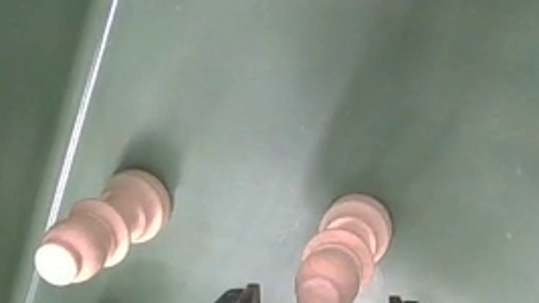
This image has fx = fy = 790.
Query: Which horizontal direction must the small cream wooden pawn near (x=91, y=239) itself travel to be centred in the picture?
Result: Right.
Query: Is a finger opening of 3cm too small for the small cream wooden pawn near (x=91, y=239)? Write 1 for yes and 0 for no.
Result: 0
